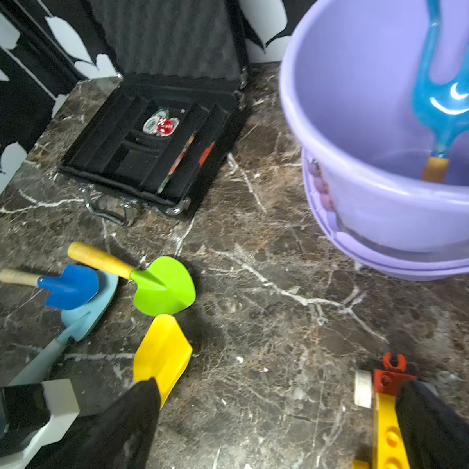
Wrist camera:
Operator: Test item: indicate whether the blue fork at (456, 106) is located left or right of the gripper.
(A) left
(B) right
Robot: (B) right
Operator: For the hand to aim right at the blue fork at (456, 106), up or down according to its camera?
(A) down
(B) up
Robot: (B) up
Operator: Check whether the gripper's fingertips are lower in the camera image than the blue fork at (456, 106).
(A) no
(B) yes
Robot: (B) yes
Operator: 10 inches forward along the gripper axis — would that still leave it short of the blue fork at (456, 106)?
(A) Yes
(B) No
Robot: (B) No
